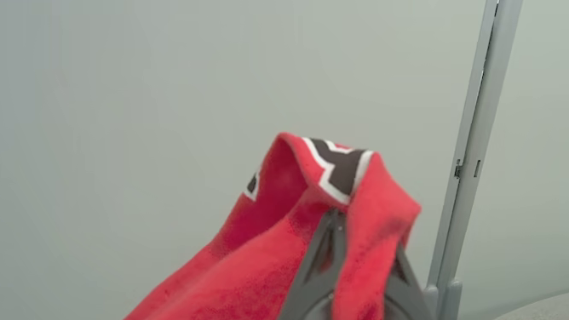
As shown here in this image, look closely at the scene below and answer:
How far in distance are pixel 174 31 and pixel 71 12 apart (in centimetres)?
9.8

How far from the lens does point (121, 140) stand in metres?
0.498

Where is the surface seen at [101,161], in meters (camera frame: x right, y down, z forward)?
(-0.202, 0.002, 0.496)

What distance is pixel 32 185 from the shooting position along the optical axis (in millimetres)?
476

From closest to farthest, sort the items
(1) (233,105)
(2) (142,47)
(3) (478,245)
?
(2) (142,47), (1) (233,105), (3) (478,245)

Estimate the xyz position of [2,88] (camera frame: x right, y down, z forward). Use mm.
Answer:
(-272, -68, 443)

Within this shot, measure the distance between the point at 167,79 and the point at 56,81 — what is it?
10.8 centimetres

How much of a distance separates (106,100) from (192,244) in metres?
0.207

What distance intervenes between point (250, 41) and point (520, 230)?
70.9 cm

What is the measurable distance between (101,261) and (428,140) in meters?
0.515

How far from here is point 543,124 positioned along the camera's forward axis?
30.64 inches

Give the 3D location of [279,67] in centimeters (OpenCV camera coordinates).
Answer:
(-0.3, -11.8, 54.9)

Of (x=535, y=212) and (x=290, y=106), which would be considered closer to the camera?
(x=290, y=106)

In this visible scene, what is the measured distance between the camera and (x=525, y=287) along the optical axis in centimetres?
91.3

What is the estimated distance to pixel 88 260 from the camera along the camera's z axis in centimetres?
51.9

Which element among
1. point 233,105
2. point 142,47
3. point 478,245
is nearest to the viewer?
point 142,47

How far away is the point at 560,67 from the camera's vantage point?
75.3 centimetres

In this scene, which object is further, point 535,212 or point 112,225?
point 535,212

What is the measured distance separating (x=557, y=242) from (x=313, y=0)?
2.726 ft

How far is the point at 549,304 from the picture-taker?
540mm

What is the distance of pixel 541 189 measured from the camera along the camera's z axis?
2.735ft

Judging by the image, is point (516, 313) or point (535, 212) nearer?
point (516, 313)

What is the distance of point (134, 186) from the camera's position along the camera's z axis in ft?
1.698
